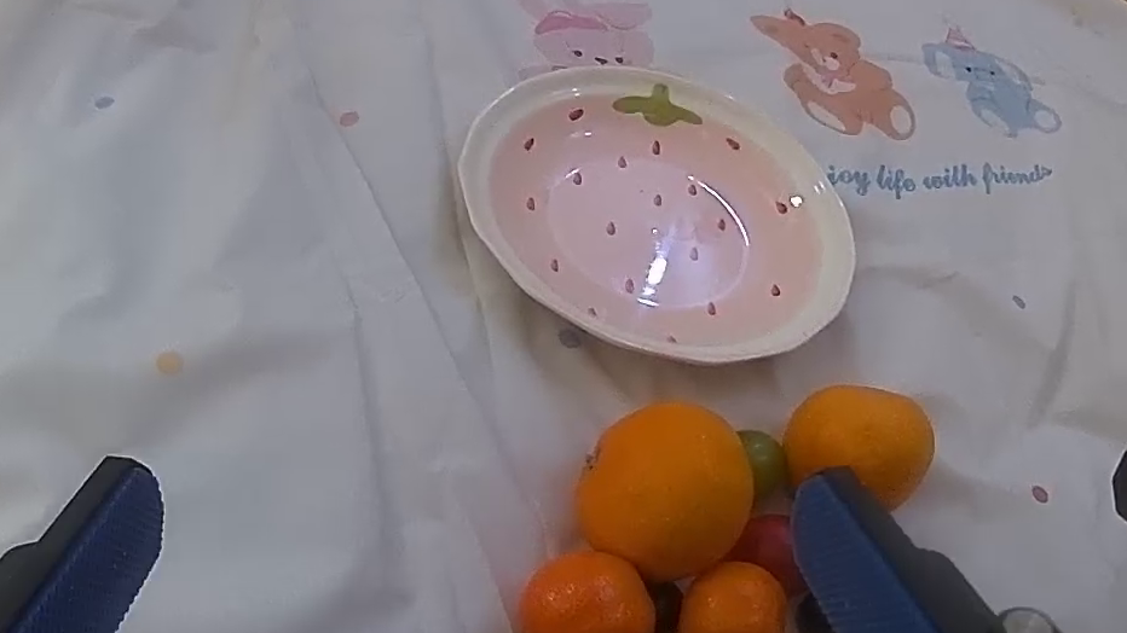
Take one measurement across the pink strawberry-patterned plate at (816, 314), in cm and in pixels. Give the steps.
Actual size ≈ 20.0 cm
Opposite edges: (465, 141), (849, 289)
Size in the image = √((849 - 465)² + (289 - 141)²) = 412 px
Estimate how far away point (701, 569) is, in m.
0.23
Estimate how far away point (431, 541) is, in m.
0.24
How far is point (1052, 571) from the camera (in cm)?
22.9
